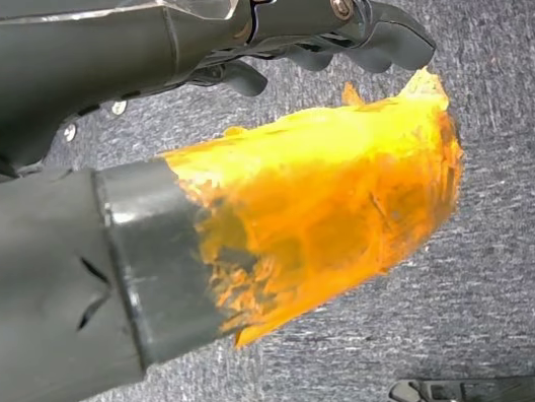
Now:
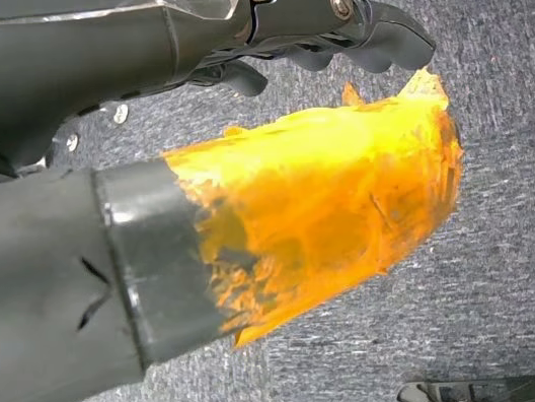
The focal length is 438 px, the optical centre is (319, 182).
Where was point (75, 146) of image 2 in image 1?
[73, 136]
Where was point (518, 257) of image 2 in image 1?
[512, 258]
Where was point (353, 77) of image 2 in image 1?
[352, 74]
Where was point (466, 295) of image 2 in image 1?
[460, 295]
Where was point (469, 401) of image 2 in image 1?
[460, 400]
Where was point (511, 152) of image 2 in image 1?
[508, 154]
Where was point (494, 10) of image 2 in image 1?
[496, 11]
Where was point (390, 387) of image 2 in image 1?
[382, 384]
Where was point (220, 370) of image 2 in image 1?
[214, 362]
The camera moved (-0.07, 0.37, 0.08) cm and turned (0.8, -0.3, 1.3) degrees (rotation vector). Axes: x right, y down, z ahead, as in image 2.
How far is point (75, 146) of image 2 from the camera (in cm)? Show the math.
Same point in image 1: (73, 136)
Lens distortion: small
Corrected for the turn = (73, 136) rotated by (-0.8, 0.3, -1.3) degrees = (75, 148)
Disparity in y = 148 - 146 = 2 px, too small to triangulate
Depth by eye ≈ 108.9 cm
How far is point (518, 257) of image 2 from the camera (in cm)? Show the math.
Same point in image 1: (512, 258)
Lens distortion: small
Corrected for the turn = (512, 258) rotated by (-0.8, 0.3, -1.3) degrees = (517, 260)
Disparity in y = 260 - 257 = 3 px, too small to triangulate
Depth by eye ≈ 55.9 cm
